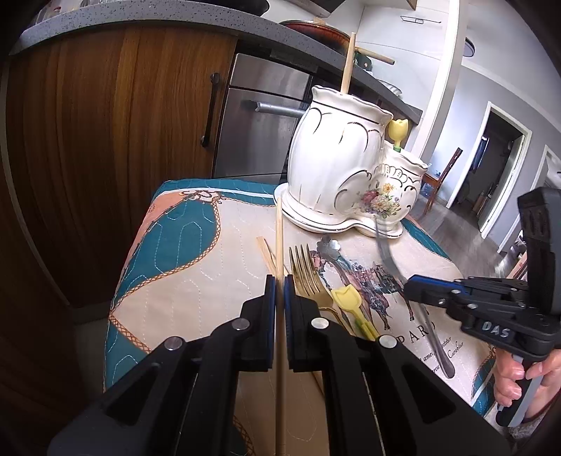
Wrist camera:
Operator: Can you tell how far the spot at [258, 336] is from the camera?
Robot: ~7.3 centimetres.
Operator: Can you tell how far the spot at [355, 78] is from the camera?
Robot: ~46.7 centimetres.
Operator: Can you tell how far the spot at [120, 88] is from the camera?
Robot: ~22.3 centimetres.
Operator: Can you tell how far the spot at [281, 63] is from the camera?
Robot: ~37.1 centimetres.
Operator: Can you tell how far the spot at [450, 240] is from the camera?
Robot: ~173.0 centimetres.
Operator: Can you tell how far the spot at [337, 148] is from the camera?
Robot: ~16.9 centimetres.
